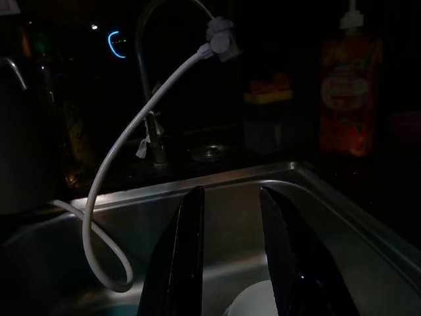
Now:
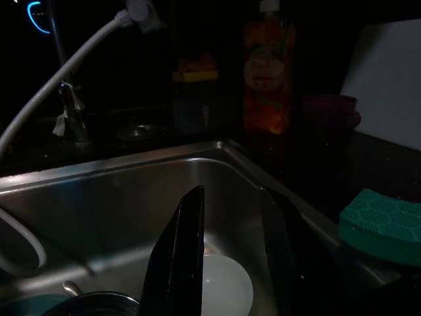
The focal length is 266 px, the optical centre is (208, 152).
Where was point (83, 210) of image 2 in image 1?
[161, 228]
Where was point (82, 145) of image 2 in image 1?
[160, 166]
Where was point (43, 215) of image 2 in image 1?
[127, 231]
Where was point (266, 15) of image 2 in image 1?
[347, 32]
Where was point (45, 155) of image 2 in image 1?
[130, 176]
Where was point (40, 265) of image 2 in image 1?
[128, 281]
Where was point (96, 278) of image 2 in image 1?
hidden
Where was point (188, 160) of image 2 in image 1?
[261, 182]
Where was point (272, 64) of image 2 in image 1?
[354, 83]
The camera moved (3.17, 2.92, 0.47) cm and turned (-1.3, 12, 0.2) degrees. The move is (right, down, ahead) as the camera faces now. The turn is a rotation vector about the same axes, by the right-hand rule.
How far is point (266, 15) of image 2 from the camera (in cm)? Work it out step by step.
In image 1: (347, 32)
Lens distortion: small
Without the rotation = (347, 32) rotated by (1.3, -12, -0.2) degrees = (283, 34)
Shift in y = 34 − 15 = 19 px
Pixels from centre = 34 − 152 = -118 px
Depth = (focal length × move down − pixels from centre × move ahead) ÷ shift = (266 × 2.92 − (-118) × 0.47) ÷ 19 = (776.72 − (-55.46)) ÷ 19 = 832.18 ÷ 19 = 43.8 cm
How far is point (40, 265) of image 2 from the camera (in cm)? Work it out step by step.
In image 1: (128, 281)
Lens distortion: small
Without the rotation = (128, 281) rotated by (1.3, -12, -0.2) degrees = (64, 285)
Shift in x = 64 − 40 = 24 px
Pixels from centre = 64 − 208 = -144 px
Depth = (focal length × move right − pixels from centre × move ahead) ÷ shift = (266 × 3.17 − (-144) × 0.47) ÷ 24 = (843.22 − (-67.68)) ÷ 24 = 910.9 ÷ 24 = 38.0 cm
